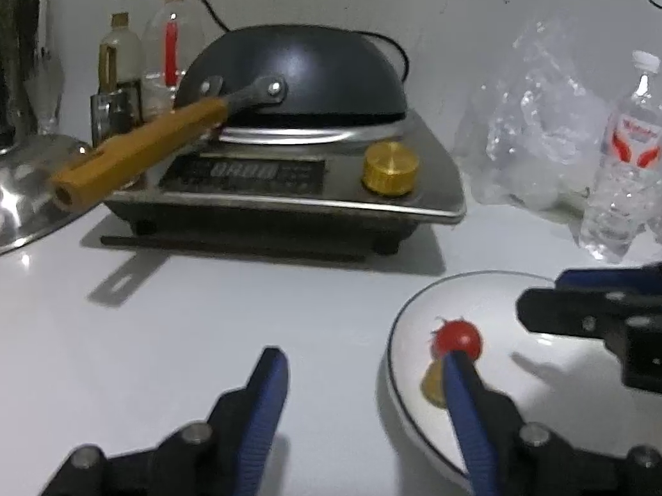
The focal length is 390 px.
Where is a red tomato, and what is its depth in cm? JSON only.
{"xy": [458, 334], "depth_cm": 20.2}
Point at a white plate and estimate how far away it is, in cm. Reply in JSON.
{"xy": [565, 386], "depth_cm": 20.3}
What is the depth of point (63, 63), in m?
0.59
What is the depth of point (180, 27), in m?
0.48
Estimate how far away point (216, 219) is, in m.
0.30
